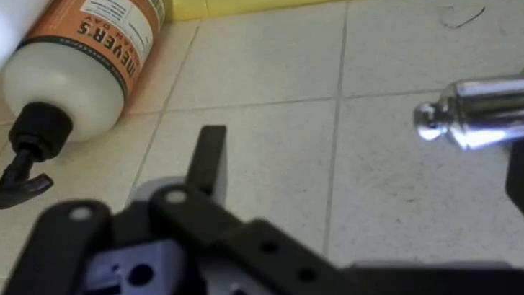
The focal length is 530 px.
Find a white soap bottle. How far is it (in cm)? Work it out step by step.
Location: (73, 68)
Edge pixels: (18, 49), (118, 118)
Span in pixels = sqrt((118 - 18)**2 + (118 - 49)**2) = 121 px
Real span ~ 6.5 cm
Distance from the camera = focal length * real span / span in pixels = 530 * 6.5 / 121 = 28.5 cm
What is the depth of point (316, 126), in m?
0.284
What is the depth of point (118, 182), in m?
0.295
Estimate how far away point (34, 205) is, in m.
0.299
